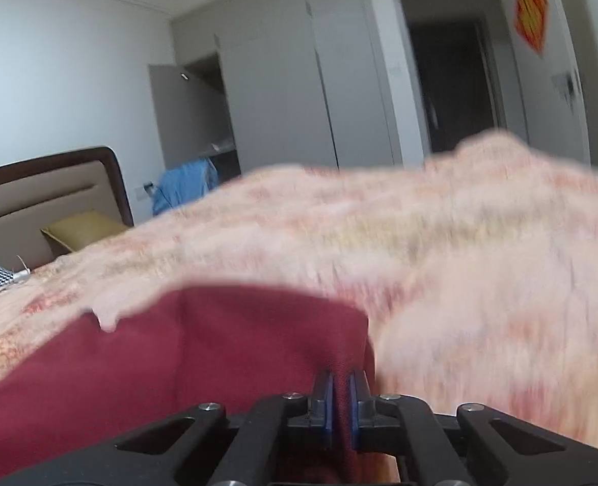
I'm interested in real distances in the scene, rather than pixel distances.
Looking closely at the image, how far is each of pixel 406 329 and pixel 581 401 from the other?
0.131 meters

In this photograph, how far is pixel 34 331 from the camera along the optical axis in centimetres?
44.9

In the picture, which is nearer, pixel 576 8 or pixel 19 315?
pixel 19 315

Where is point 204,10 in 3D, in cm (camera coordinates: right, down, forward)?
(-91.0, -213.3, 293.4)

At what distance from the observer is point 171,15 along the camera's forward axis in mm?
3023

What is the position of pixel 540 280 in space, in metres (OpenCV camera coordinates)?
(0.182, 0.024, 0.246)

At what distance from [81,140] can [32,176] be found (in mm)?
657

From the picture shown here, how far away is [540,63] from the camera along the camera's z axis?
6.219 ft

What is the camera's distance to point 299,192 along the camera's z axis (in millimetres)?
1342

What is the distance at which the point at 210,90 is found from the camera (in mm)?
3595

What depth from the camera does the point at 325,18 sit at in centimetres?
264.4

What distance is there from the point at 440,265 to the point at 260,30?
3120 mm

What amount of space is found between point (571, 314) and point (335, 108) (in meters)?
2.842

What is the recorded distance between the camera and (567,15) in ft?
6.097

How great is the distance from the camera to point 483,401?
15.0cm

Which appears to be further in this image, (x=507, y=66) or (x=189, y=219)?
(x=507, y=66)

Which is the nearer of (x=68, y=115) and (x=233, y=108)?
(x=68, y=115)
